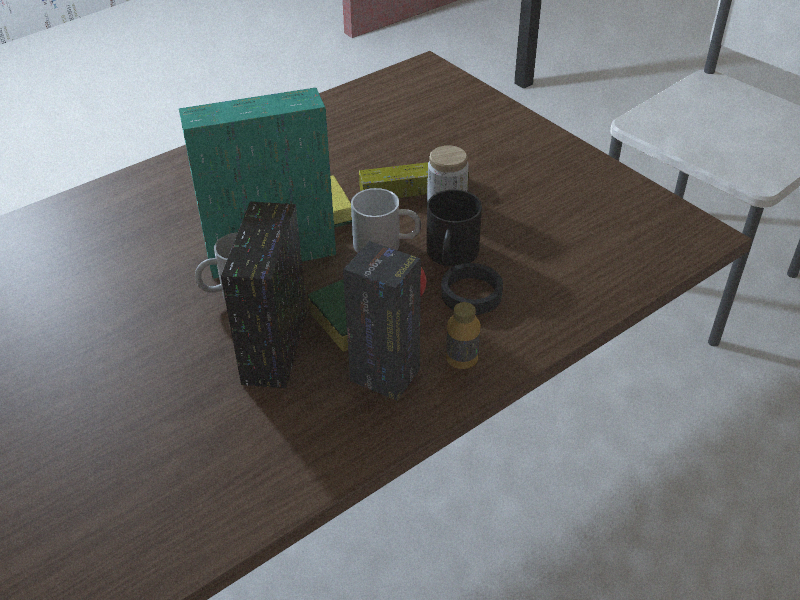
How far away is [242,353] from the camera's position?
4.064 feet

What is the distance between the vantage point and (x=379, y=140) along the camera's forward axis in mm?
1748

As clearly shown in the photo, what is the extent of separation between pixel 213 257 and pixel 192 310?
91 mm

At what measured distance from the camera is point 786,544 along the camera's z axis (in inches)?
72.87

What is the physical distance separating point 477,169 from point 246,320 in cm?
64.9

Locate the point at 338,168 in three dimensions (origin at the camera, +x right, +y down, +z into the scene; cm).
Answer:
(-11.4, -24.4, 167.9)

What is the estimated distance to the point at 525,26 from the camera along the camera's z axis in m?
3.058

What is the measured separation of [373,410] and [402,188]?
1.623ft

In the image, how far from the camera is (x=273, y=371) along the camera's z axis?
1257 millimetres

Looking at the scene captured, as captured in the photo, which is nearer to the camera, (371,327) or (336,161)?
(371,327)

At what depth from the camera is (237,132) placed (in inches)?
50.87

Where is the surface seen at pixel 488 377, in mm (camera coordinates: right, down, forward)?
(126, 111, 1292)

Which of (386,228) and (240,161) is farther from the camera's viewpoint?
(386,228)

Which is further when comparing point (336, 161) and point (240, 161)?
point (336, 161)

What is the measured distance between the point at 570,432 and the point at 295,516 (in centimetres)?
107.9

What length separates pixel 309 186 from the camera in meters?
1.389

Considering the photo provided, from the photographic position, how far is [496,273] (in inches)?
55.95
